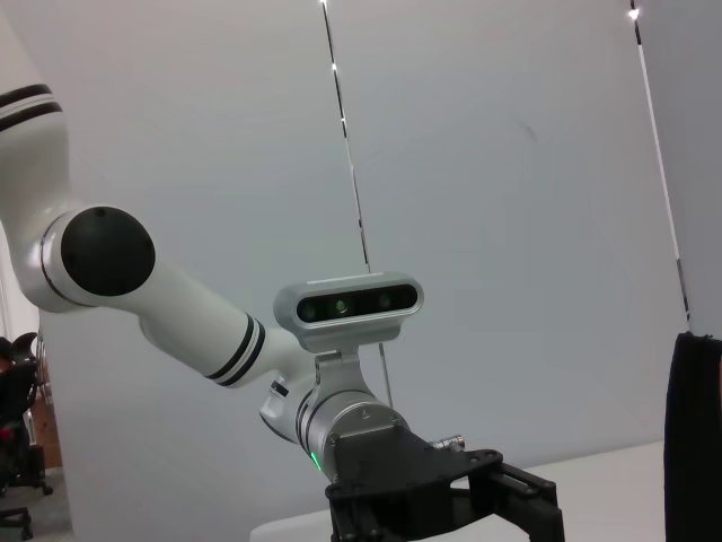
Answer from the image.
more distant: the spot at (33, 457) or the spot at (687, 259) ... The spot at (33, 457)
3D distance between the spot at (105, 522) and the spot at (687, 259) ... 79.2 cm
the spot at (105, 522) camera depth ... 82.2 cm
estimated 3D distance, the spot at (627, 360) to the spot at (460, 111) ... 39.0 cm
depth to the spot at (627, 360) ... 89.4 cm
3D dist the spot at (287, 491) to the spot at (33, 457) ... 373.2 cm
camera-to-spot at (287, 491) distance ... 84.3 cm
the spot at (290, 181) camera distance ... 86.7 cm
